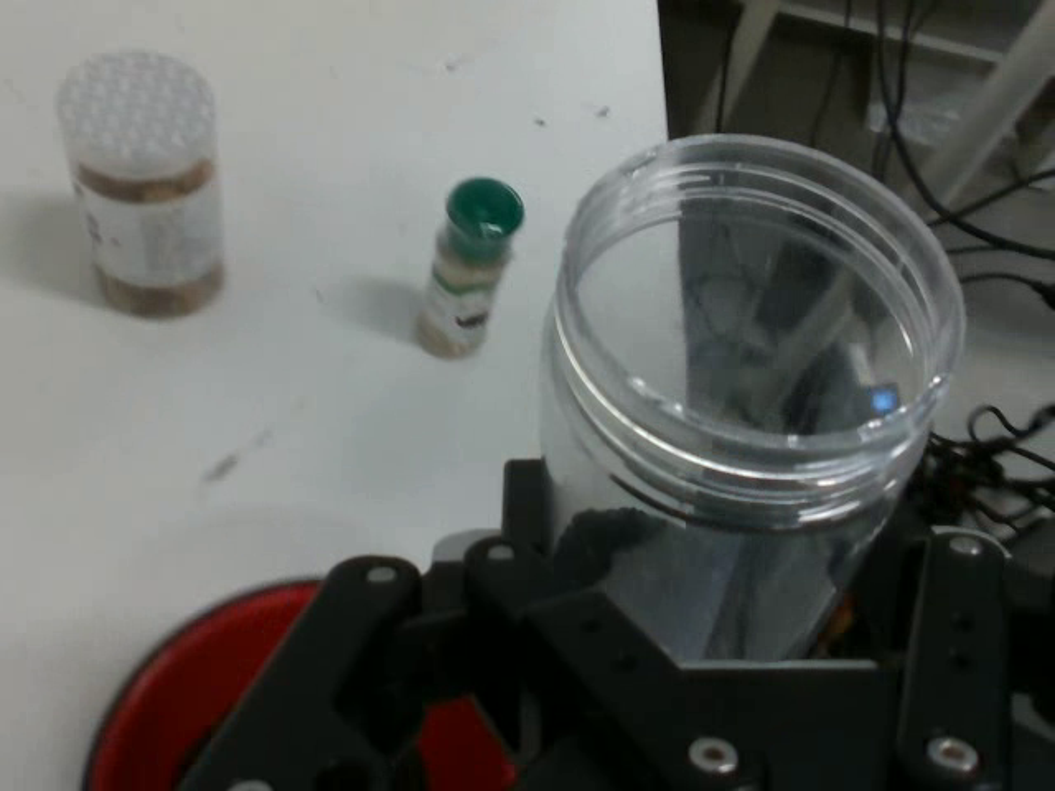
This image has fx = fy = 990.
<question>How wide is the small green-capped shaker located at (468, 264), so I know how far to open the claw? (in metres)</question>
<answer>I'd estimate 0.034 m.</answer>
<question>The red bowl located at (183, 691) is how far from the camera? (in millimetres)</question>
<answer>Maybe 380 mm.</answer>
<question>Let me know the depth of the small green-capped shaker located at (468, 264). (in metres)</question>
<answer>Looks like 0.472 m.</answer>
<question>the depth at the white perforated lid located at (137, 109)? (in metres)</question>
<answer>0.426 m, roughly.</answer>
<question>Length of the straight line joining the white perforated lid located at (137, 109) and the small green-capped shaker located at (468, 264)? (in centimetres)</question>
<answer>Close to 15.6 cm.</answer>
